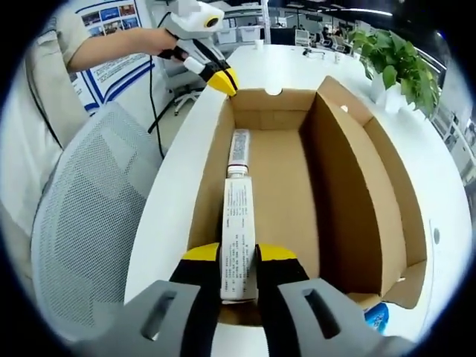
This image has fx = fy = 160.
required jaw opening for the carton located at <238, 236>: 2.6 cm.
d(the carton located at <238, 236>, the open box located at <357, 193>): 12.3 cm.
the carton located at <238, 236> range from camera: 11.9 cm.
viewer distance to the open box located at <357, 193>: 12.3 cm.
